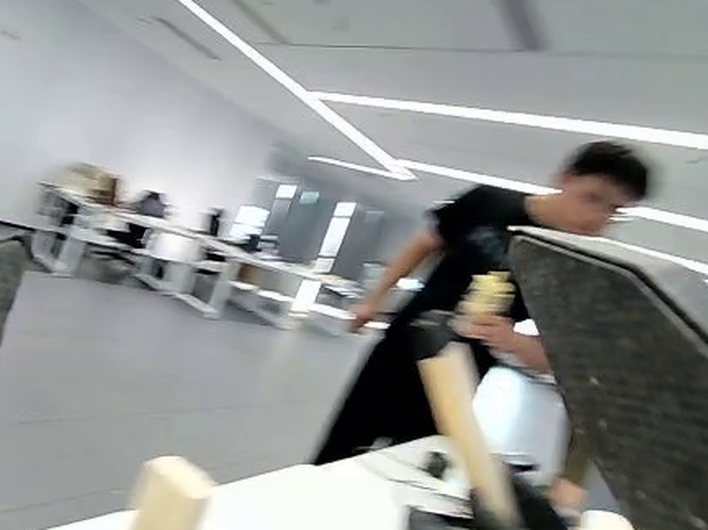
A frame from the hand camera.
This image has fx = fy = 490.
- Give me the depth of the spot at pixel (576, 391).
- 82 millimeters
- Estimate the distance between the camera and the spot at pixel (560, 262).
- 84 millimeters
- Depth check: which is nearer the camera, the spot at pixel (517, 249) or the spot at pixel (568, 195)?
- the spot at pixel (517, 249)
- What's the distance to the spot at pixel (627, 437) from the camera position?
- 71 millimeters
- Find the depth of the spot at pixel (571, 339).
- 82 millimeters
- Give an estimate of the distance between the spot at pixel (579, 264) and the spot at pixel (627, 437).
- 24 millimeters
- I want to know how far the spot at pixel (579, 264) is from the camera.
- 79 millimeters
